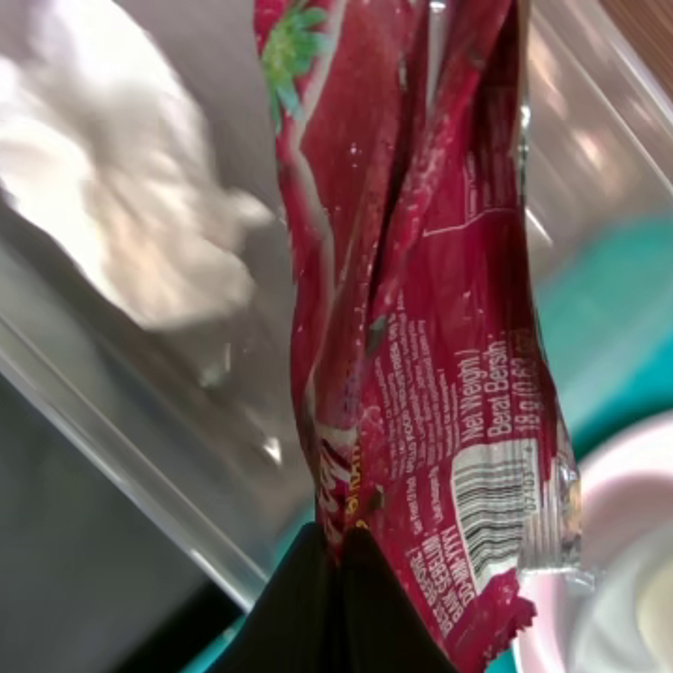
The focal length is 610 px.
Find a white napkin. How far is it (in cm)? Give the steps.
Position in the image: (79, 122)
Edge pixels: (35, 224), (167, 63)
Apparent span = sqrt((167 - 35)^2 + (224 - 63)^2) = 208 px
Physical span: about 8.0 cm
Depth = focal length * physical span / apparent span = 610 * 8.0 / 208 = 23.5 cm
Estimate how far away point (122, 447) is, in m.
0.269
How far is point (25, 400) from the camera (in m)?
0.264
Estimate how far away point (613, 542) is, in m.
0.279
